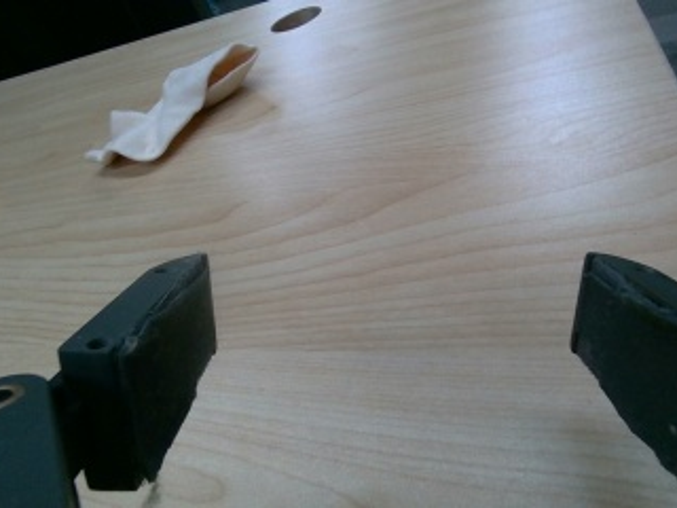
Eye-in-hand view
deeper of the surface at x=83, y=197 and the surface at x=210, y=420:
the surface at x=83, y=197
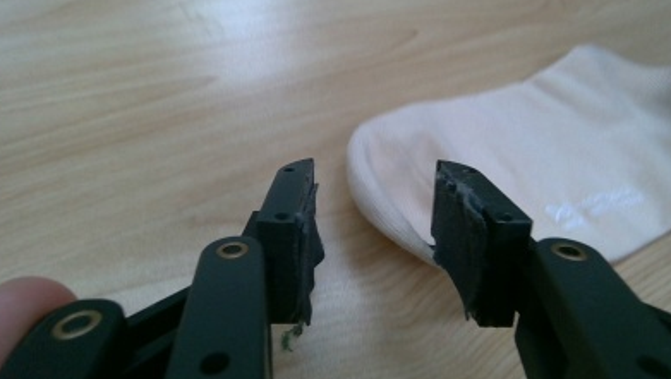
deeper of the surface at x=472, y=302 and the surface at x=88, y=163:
the surface at x=88, y=163
